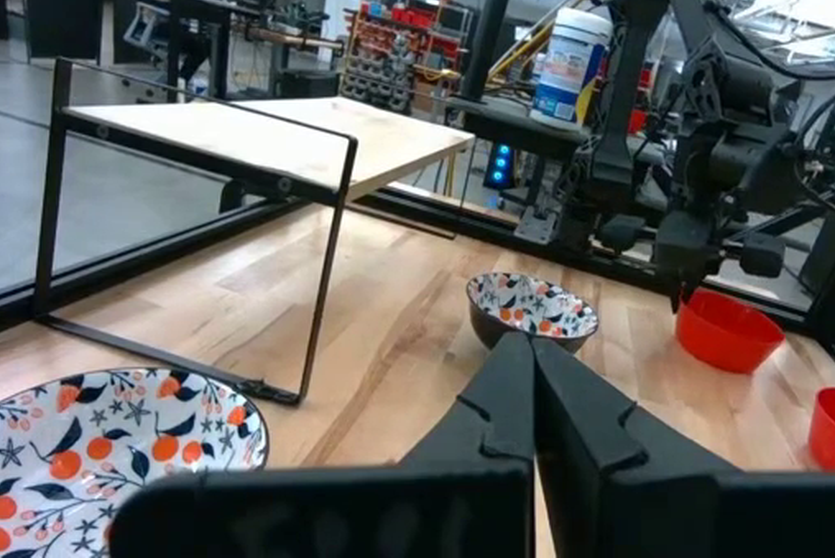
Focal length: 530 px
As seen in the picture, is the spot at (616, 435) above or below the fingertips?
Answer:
below
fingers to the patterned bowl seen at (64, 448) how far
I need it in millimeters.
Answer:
309 mm
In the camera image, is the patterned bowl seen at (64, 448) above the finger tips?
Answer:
no
